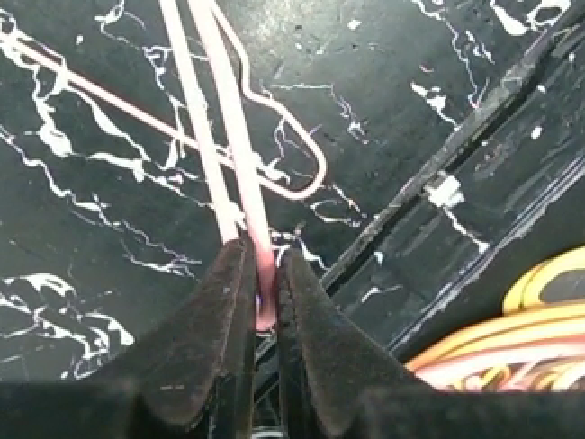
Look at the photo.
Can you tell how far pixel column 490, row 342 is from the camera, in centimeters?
roughly 47 cm
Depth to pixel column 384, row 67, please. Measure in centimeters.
roughly 41 cm
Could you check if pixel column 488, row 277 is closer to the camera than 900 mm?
yes
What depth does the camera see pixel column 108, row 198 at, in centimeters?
roughly 40 cm
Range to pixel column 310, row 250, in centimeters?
roughly 45 cm
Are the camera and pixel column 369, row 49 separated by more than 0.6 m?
no
